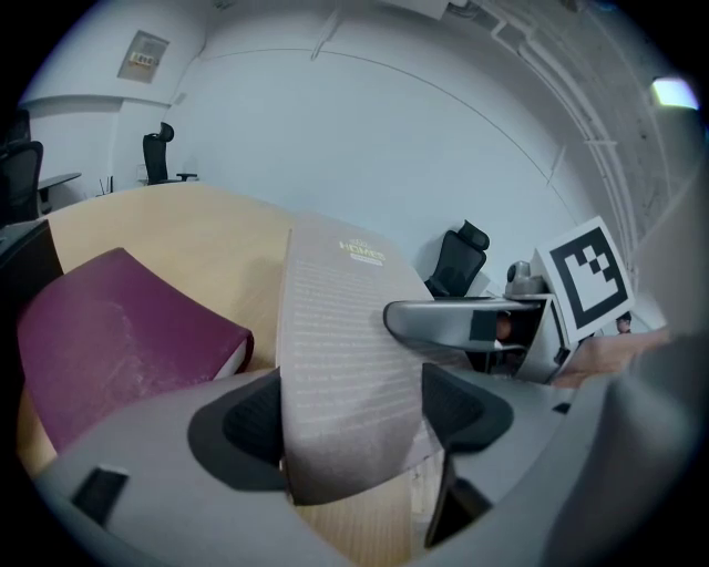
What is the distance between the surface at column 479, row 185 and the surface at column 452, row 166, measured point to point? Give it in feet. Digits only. 1.0
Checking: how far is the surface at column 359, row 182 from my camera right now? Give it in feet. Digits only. 4.1
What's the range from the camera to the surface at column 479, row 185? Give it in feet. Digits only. 3.7
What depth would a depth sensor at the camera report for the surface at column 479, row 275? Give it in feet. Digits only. 4.5
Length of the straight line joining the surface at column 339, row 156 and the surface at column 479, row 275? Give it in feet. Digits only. 5.4
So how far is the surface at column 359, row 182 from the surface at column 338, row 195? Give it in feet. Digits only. 0.7
